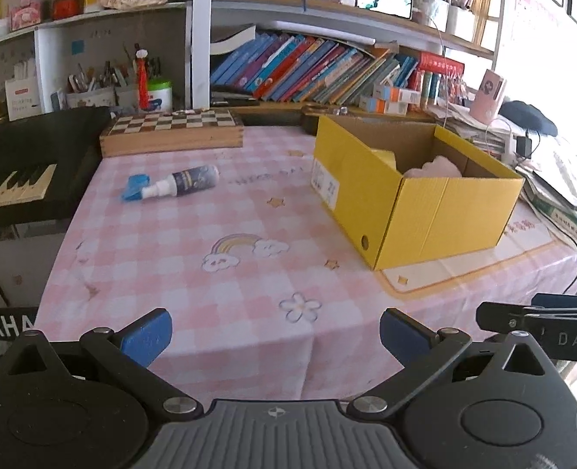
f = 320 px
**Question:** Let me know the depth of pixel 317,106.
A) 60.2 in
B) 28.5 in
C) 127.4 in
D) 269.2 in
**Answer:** B

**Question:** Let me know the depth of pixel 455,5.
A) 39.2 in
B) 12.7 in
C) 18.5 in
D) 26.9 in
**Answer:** D

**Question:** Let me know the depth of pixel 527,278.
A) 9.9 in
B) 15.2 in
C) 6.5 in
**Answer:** B

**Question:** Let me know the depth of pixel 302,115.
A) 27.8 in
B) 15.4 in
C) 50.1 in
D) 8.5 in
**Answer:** A

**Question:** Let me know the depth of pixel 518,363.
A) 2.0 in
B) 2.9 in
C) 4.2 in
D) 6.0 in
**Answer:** B

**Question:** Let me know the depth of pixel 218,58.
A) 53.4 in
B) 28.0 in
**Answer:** B

